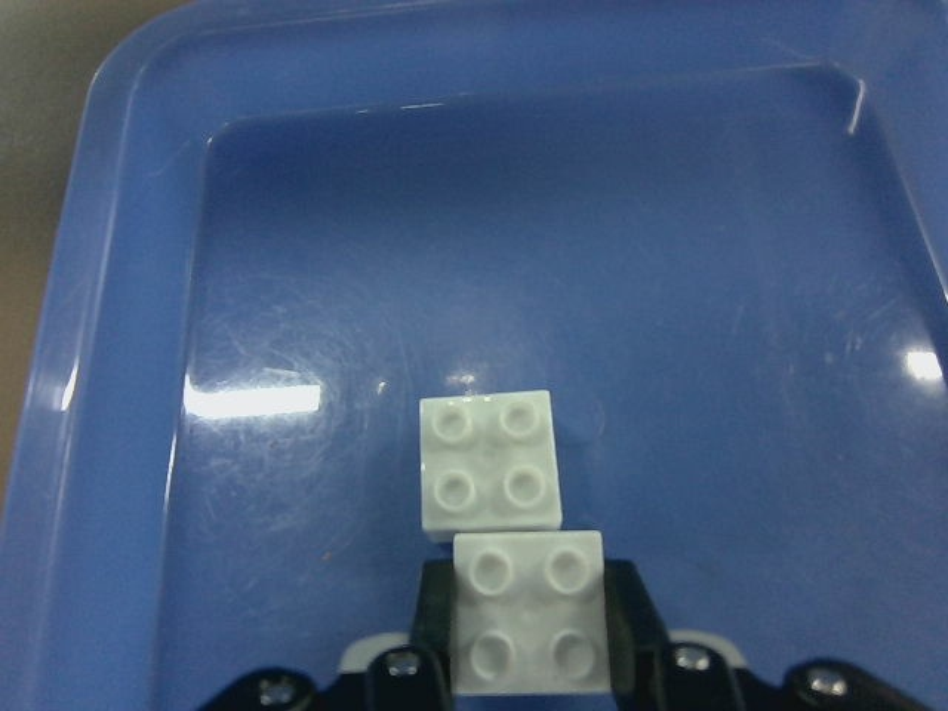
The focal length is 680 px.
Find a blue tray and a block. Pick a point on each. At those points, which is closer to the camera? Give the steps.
Blue tray: pixel (667, 214), depth ~ 20.9 cm
Block: pixel (528, 633), depth ~ 14.0 cm
Depths: 14.0 < 20.9
Answer: block
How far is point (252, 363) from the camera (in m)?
0.197
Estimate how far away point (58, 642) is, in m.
0.149
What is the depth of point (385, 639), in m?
0.162
